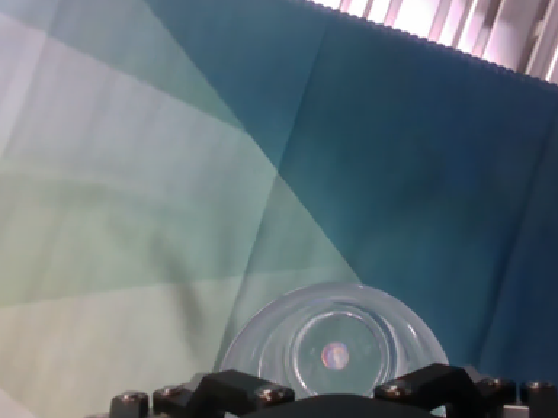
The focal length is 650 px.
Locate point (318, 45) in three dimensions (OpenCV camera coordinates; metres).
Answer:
(0.032, -0.131, 0.524)

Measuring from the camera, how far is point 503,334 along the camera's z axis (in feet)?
1.673

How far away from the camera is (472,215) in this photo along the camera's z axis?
514mm

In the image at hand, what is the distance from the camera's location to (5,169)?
535 millimetres

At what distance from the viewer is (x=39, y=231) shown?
0.532 meters

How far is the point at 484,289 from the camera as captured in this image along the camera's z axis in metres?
0.512

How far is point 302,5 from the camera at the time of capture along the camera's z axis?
0.526 meters

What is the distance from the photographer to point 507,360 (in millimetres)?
509

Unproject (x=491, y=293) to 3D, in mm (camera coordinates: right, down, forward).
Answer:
(169, 68, 511)

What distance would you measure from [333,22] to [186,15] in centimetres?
11.7

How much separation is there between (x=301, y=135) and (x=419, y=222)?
117 mm

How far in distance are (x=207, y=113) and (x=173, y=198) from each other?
0.072 meters

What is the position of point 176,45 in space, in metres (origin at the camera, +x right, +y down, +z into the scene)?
(-0.081, -0.130, 0.530)

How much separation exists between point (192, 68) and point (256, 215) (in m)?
0.127

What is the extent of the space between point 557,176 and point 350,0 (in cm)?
22.0

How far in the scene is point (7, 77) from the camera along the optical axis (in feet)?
1.762

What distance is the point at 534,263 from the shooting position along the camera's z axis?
51.0 cm

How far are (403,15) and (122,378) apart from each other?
0.362 metres
